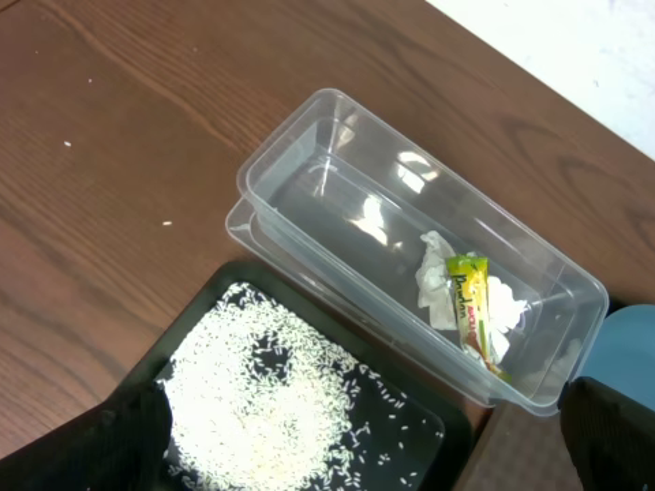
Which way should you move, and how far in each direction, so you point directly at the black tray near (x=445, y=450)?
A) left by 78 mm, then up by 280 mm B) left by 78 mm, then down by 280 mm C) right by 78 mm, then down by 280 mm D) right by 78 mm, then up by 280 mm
C)
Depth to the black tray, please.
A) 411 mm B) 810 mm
A)
